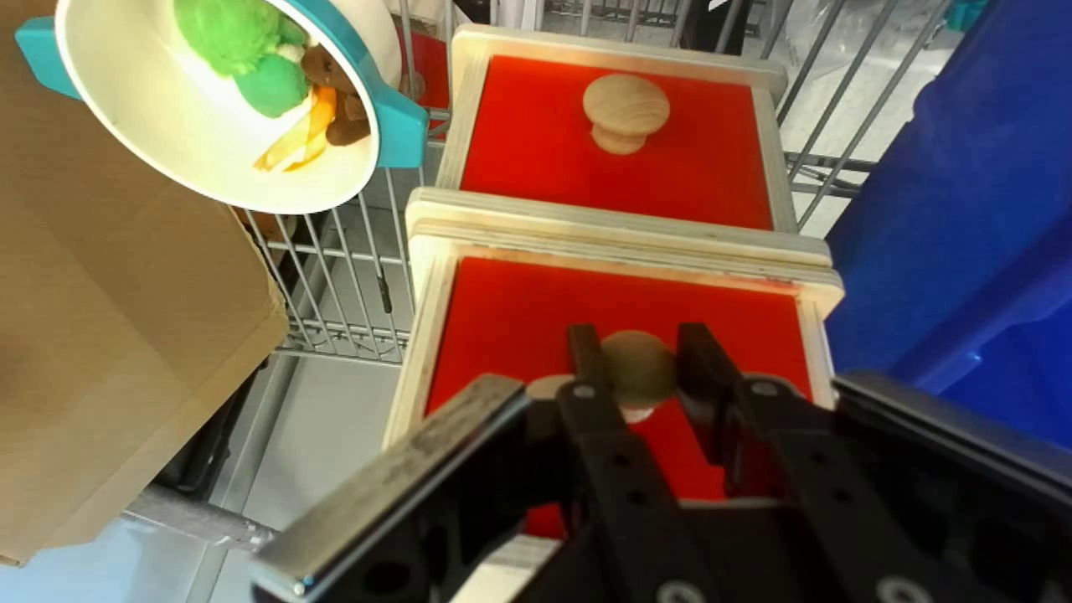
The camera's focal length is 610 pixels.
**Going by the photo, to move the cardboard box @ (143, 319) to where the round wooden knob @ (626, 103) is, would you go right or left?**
right

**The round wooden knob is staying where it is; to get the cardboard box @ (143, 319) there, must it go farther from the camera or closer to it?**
closer

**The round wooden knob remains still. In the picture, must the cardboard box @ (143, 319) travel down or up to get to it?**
up

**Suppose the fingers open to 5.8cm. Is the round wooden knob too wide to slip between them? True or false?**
false

